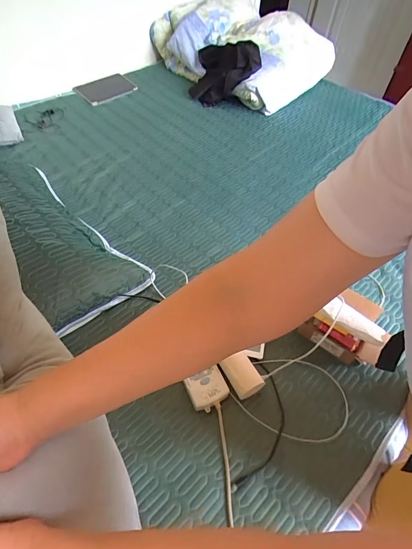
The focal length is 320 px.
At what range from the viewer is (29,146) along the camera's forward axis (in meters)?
1.183

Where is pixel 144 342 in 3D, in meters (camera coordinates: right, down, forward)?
(-0.055, 0.060, 0.283)

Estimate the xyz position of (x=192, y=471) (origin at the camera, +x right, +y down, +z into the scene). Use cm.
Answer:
(-2.6, 37.0, 60.0)

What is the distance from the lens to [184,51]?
1.646 meters

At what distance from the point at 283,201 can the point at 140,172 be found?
535mm

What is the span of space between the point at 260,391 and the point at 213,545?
0.481 m

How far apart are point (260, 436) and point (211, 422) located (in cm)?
10.2

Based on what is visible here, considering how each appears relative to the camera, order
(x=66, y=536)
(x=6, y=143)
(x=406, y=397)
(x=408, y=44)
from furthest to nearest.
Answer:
(x=408, y=44) → (x=6, y=143) → (x=406, y=397) → (x=66, y=536)

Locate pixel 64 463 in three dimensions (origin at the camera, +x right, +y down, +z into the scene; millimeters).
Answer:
(-134, 178, 302)

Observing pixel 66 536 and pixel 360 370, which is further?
pixel 360 370

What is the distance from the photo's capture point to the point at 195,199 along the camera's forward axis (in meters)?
1.102

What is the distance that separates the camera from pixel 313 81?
5.554ft

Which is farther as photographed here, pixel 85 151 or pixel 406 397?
pixel 85 151

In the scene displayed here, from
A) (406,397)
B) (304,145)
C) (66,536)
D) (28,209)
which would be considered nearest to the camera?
(66,536)

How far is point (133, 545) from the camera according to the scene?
0.784 ft

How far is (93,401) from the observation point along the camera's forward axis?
0.276 m

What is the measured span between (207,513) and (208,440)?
117mm

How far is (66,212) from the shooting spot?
1004mm

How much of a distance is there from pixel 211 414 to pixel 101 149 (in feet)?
3.377

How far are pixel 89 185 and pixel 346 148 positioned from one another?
1.051m

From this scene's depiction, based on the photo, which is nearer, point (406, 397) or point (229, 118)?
point (406, 397)

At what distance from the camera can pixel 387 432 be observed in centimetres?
65.2

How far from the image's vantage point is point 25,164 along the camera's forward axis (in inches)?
41.36
